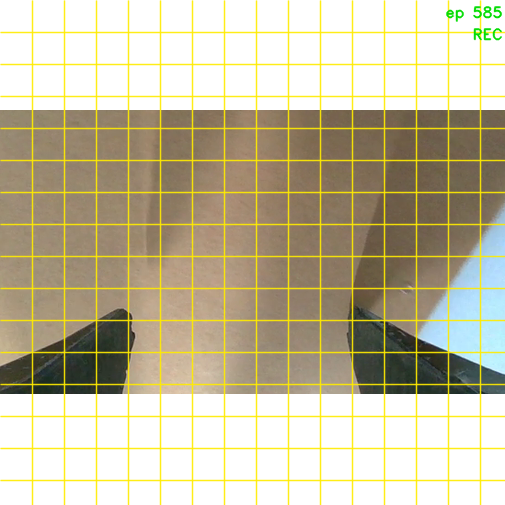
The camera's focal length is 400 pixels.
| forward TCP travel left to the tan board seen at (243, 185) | 2.7 cm. |
